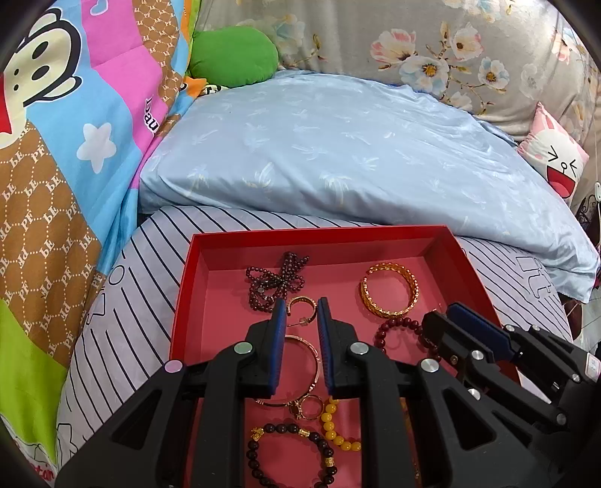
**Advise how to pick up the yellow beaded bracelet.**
Pinch it gently and lift slowly.

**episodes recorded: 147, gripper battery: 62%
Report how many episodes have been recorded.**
147 episodes

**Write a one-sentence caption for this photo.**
Black gripper fingers reach over a red tray of bracelets and other jewelry on a bed.

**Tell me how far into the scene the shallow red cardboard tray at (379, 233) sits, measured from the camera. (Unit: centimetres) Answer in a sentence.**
The camera sees the shallow red cardboard tray at (379, 233) at a depth of 19.6 cm.

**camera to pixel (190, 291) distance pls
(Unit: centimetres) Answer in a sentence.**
The depth of pixel (190, 291) is 15.6 cm.

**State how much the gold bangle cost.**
Can't tell its price from a photo.

